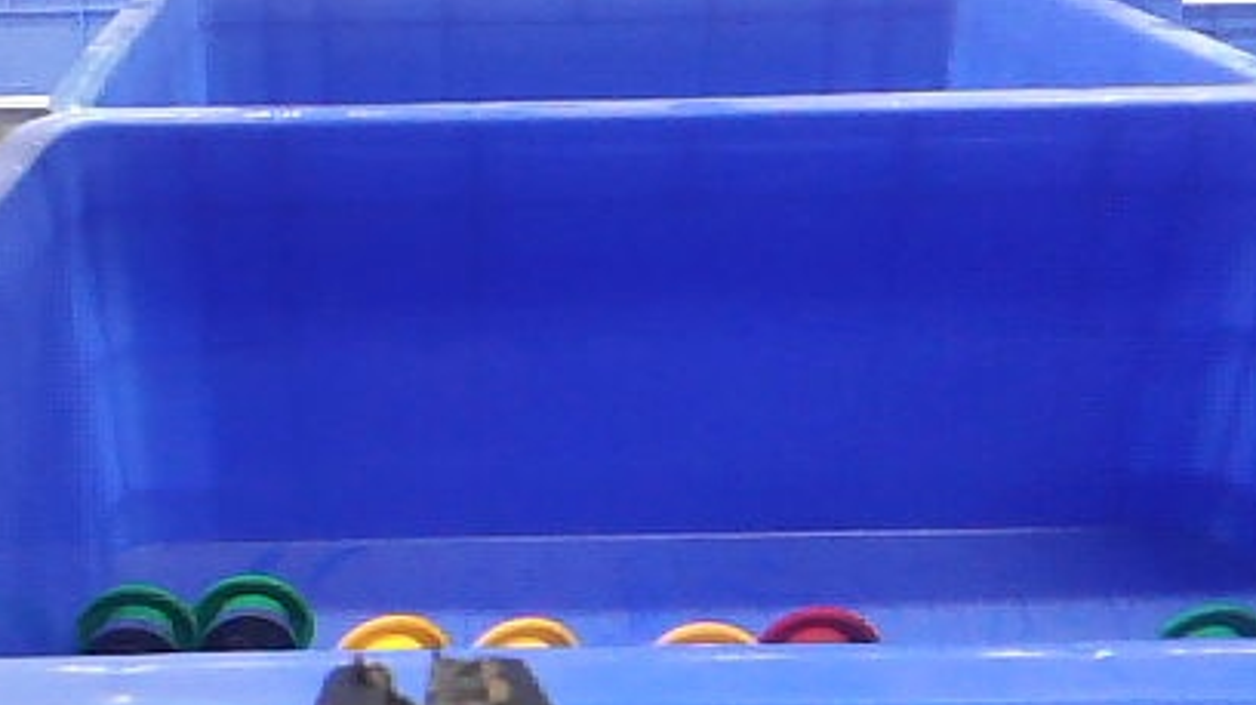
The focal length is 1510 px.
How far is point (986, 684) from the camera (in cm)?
20.9
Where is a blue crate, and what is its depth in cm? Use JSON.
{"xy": [863, 26], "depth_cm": 77.2}
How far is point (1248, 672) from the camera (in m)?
0.209
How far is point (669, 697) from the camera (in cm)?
20.8
